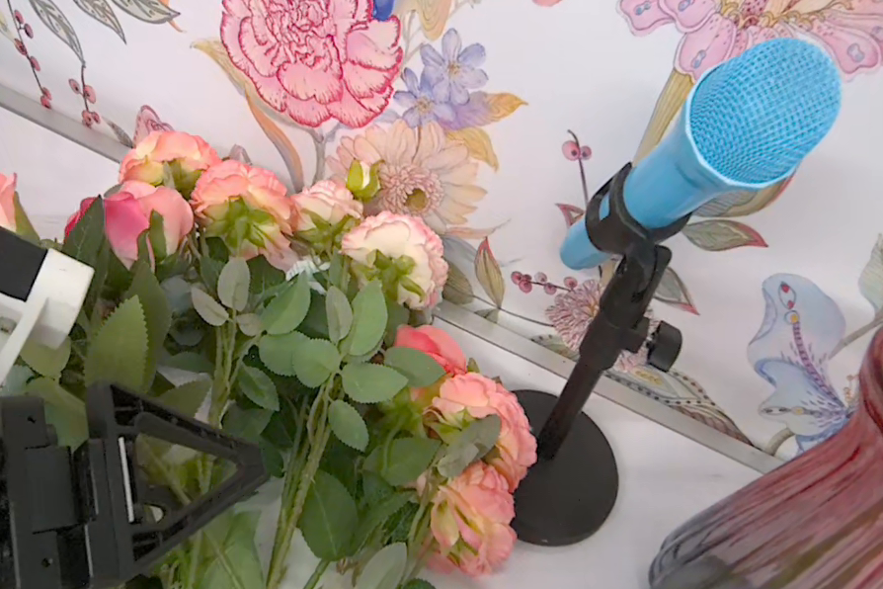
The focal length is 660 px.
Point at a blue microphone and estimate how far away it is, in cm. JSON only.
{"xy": [760, 112], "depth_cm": 23.9}
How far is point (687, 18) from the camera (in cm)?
37.6
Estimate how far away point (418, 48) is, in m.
0.461
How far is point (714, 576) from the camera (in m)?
0.368
